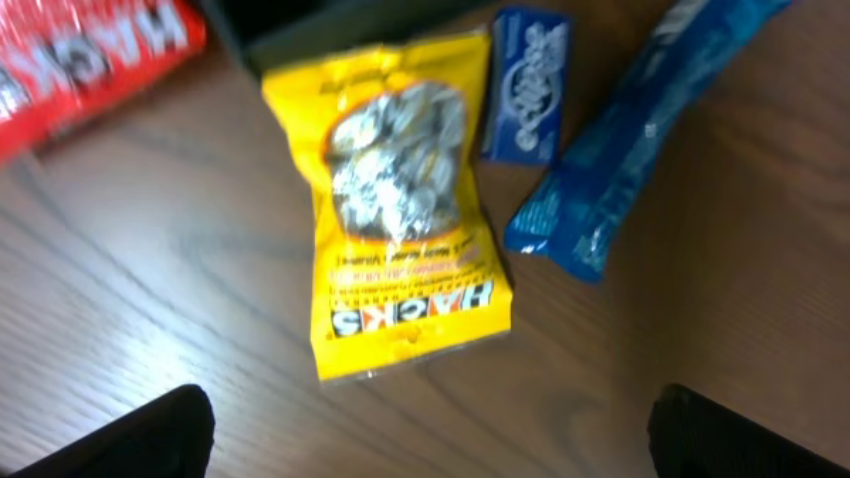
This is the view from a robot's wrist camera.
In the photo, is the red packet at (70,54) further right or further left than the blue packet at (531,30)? Left
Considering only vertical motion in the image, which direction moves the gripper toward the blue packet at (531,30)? Up
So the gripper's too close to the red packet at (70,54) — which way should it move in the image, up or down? Down
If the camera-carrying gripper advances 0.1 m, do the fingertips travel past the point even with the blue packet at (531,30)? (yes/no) No
